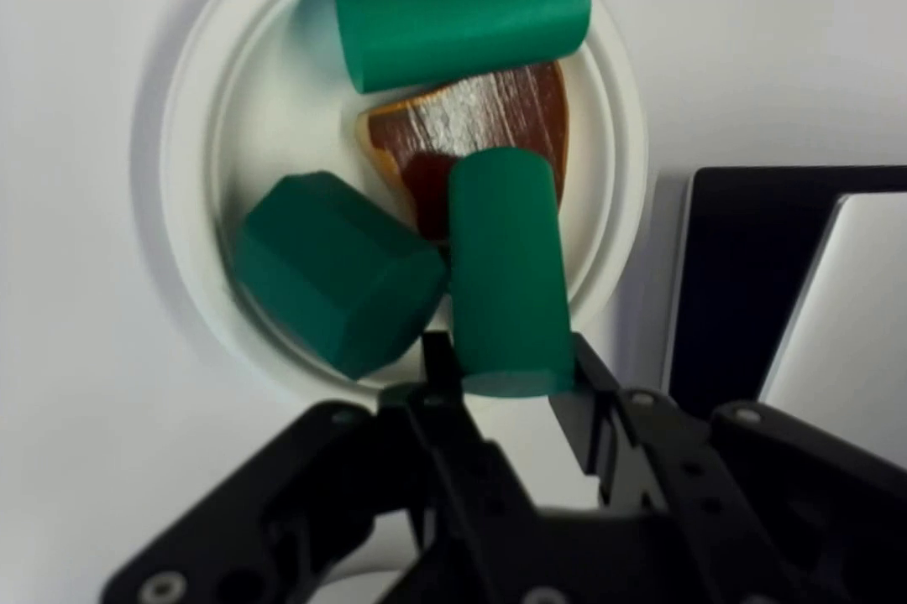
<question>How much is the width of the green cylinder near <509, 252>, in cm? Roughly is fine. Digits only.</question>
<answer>3</answer>
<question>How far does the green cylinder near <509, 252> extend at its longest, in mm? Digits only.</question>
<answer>65</answer>
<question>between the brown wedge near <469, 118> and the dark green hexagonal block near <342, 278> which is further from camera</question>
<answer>brown wedge</answer>
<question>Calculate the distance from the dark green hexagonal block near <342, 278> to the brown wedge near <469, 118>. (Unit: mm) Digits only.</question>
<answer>64</answer>
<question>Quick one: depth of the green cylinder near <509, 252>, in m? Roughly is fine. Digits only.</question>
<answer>0.15</answer>
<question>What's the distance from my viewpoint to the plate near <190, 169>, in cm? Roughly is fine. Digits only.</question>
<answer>16</answer>
